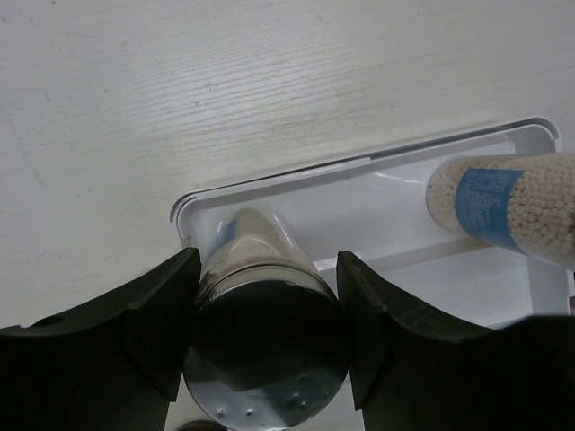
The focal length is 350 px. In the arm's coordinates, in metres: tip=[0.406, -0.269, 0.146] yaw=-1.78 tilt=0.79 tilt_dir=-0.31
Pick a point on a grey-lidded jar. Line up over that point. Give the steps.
Grey-lidded jar: pixel (266, 364)
Where the gripper would land: (268, 258)
Gap right in the picture ≈ -0.003 m
Gap up in the picture ≈ -0.027 m
Picture right, in the arm's axes = (cos(yaw), sin(yaw)) = (cos(-1.78), sin(-1.78)) = (-0.208, -0.978)
Picture up, in the arm's axes = (-sin(yaw), cos(yaw)) = (0.978, -0.208)
Move = gap right * picture right + gap up * picture up = -0.003 * (-0.208, -0.978) + (-0.027) * (0.978, -0.208) = (-0.026, 0.009) m
Target = tip + move = (0.406, -0.269) + (-0.026, 0.009) = (0.380, -0.260) m
Distance to move = sqrt((-0.026)^2 + 0.009^2) = 0.028 m
Lined up to begin with (within 0.02 m)? 0.028 >= 0.02, so no
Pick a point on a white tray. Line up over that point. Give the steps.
White tray: pixel (360, 206)
Where the gripper would land: (268, 258)
Gap right in the picture ≈ 0.078 m
Gap up in the picture ≈ 0.014 m
Picture right, in the arm's axes = (cos(yaw), sin(yaw)) = (cos(-1.78), sin(-1.78)) = (-0.208, -0.978)
Picture up, in the arm's axes = (-sin(yaw), cos(yaw)) = (0.978, -0.208)
Move = gap right * picture right + gap up * picture up = 0.078 * (-0.208, -0.978) + 0.014 * (0.978, -0.208) = (-0.003, -0.079) m
Target = tip + move = (0.406, -0.269) + (-0.003, -0.079) = (0.403, -0.348) m
Distance to move = sqrt((-0.003)^2 + (-0.079)^2) = 0.079 m
Lined up to begin with (within 0.02 m)? 0.079 >= 0.02, so no
